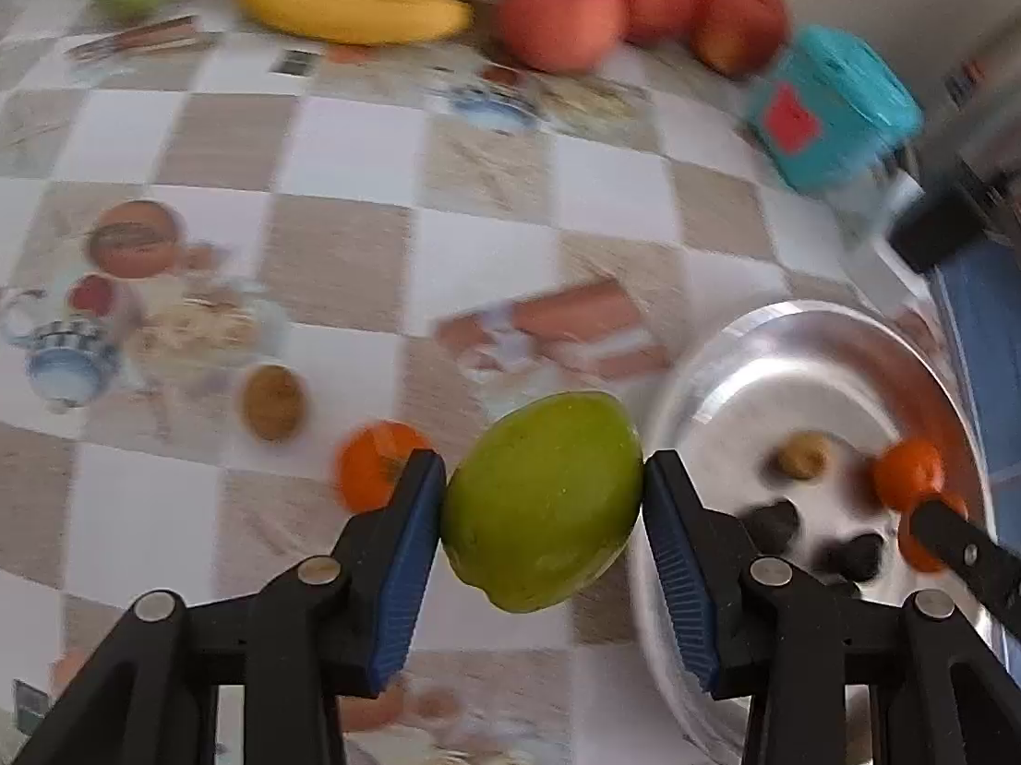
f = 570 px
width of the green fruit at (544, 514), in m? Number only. 0.045
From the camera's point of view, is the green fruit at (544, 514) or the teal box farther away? teal box
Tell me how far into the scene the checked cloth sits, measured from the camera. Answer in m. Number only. 0.249
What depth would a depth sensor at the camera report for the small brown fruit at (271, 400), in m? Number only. 0.180
